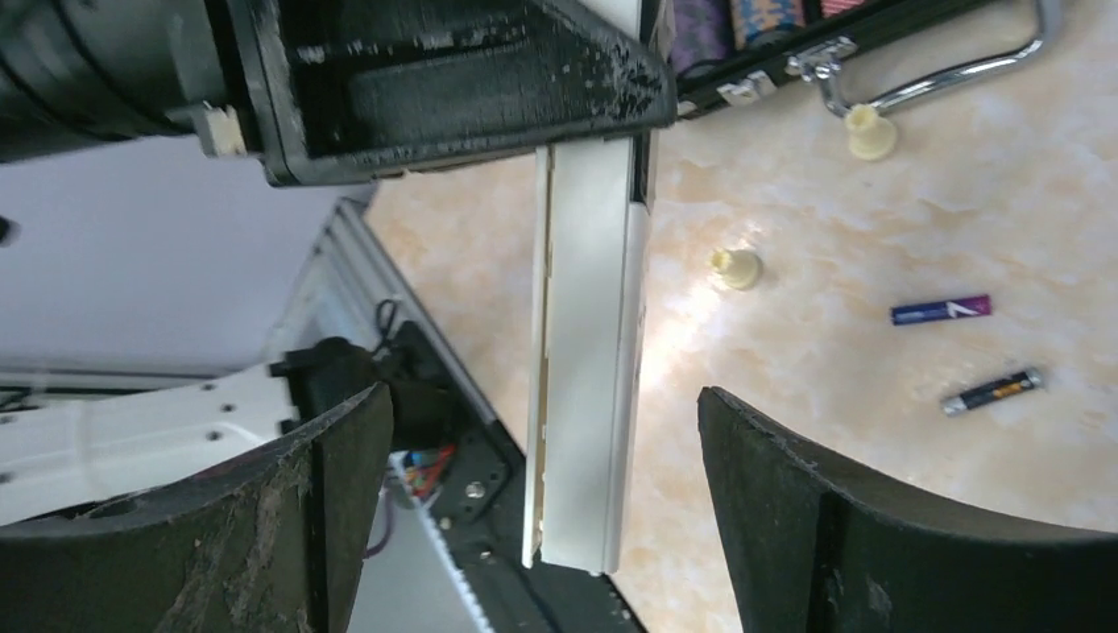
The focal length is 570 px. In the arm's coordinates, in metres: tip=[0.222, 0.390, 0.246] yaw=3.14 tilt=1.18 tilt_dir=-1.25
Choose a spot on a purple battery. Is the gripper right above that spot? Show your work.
Purple battery: pixel (960, 309)
Spot straight below the gripper: (544, 398)
Gap right in the image: about 0.088 m
Gap up in the image: about 0.051 m
Image right, in the arm's axes = (cos(yaw), sin(yaw)) = (cos(3.14), sin(3.14)) = (-1.000, 0.002)
Image up, in the arm's axes = (-sin(yaw), cos(yaw)) = (-0.002, -1.000)
Move = gap right * image right + gap up * image up = 0.088 * (-1.000, 0.002) + 0.051 * (-0.002, -1.000) = (-0.088, -0.051) m
Goal = tip + move = (0.222, 0.390) + (-0.088, -0.051) = (0.134, 0.339) m
Length of the move = sqrt((-0.088)^2 + (-0.051)^2) = 0.102 m
Lined up (within 0.02 m)? 0.102 >= 0.02, so no
